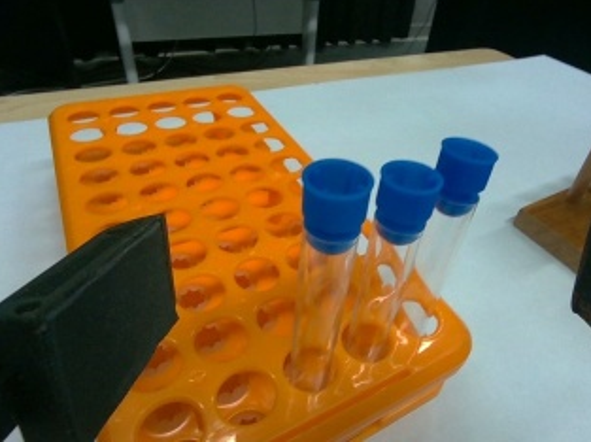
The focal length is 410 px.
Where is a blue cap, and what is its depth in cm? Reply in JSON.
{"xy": [338, 182], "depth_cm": 9.7}
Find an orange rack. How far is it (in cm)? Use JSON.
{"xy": [182, 153], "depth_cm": 22.4}
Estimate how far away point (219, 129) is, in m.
0.250
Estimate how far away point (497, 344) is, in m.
0.209
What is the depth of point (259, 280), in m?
0.168
